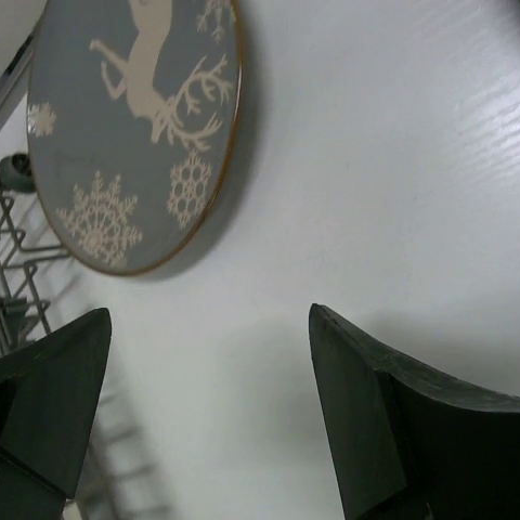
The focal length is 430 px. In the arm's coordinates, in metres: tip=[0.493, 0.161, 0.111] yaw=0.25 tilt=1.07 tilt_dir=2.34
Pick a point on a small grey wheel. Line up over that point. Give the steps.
Small grey wheel: pixel (13, 167)
Spot straight below the gripper: (320, 300)
Error right in the image ~ -0.242 m
Error up in the image ~ 0.094 m
Image right, in the arm's axes = (cos(yaw), sin(yaw)) = (cos(0.25), sin(0.25)) = (0.969, 0.247)
Image up, in the arm's axes = (-sin(yaw), cos(yaw)) = (-0.247, 0.969)
Move = error right * image right + error up * image up = -0.242 * (0.969, 0.247) + 0.094 * (-0.247, 0.969) = (-0.258, 0.031) m
New position = tip + move = (0.493, 0.161) + (-0.258, 0.031) = (0.235, 0.192) m
Length of the move = sqrt((-0.258)**2 + 0.031**2) = 0.260 m
Lined up already (within 0.02 m)? 0.260 >= 0.02, so no
